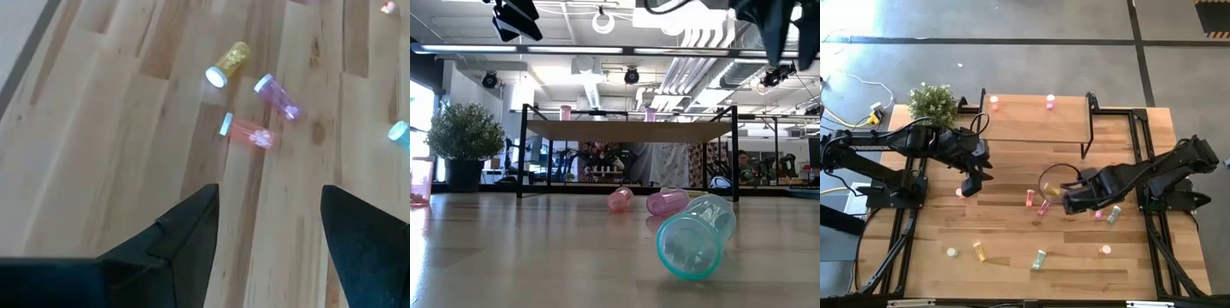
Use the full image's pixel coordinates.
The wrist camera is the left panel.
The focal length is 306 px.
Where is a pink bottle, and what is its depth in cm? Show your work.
Location: (276, 97)
Opposite edges: (259, 79), (297, 117)
Span in the image = √((297 - 259)² + (117 - 79)²) = 54 px
Real span ≈ 6.5 cm
Depth = focal length × real span / span in the image = 306 × 6.5 / 54 = 36.8 cm
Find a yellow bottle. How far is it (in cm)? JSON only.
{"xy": [226, 64], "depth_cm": 38.7}
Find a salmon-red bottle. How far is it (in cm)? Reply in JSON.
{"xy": [246, 132], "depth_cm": 37.0}
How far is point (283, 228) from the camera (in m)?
0.34
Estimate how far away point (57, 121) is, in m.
0.34
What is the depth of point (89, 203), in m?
0.32
